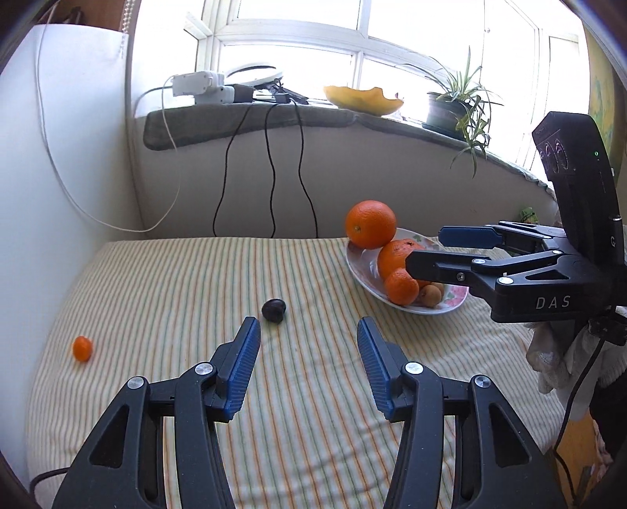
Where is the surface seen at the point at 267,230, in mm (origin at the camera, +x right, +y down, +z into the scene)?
(-90, -66, 510)

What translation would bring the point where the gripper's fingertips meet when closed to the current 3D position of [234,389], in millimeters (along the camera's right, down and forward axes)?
(-25, 9, -60)

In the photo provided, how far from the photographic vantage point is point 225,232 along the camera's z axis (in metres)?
0.493

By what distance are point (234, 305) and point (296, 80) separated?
3.802ft

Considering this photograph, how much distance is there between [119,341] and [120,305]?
54 mm

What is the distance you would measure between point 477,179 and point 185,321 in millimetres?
741

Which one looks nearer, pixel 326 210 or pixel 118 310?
pixel 118 310

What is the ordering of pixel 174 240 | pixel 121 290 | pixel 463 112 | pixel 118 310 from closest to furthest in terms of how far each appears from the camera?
pixel 118 310, pixel 121 290, pixel 174 240, pixel 463 112

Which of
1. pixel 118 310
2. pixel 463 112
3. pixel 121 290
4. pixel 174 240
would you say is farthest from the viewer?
pixel 463 112

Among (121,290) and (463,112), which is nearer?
(121,290)

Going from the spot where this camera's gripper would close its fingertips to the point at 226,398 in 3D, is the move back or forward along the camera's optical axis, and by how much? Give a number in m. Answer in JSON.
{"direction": "back", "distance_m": 0.064}

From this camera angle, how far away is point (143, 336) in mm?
199

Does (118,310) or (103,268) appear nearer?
(118,310)

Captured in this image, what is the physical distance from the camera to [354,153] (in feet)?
1.481

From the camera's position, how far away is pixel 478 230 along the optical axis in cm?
16.7

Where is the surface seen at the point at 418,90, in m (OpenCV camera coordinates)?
(0.607, -0.946, 0.989)

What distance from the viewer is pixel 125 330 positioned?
0.198 metres

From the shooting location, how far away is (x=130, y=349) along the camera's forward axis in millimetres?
183

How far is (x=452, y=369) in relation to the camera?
0.206 m

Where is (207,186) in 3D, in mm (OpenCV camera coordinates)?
(-199, -146, 428)

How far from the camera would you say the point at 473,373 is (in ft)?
0.653

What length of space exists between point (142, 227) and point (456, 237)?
59.1 centimetres

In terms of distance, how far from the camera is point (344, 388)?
191 mm

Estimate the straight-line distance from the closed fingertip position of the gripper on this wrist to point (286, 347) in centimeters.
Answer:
10.5

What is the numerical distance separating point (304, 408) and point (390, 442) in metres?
0.080

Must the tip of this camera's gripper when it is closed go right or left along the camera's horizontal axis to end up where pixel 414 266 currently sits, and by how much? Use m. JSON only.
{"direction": "right", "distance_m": 0.067}

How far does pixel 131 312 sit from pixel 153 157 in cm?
33.0
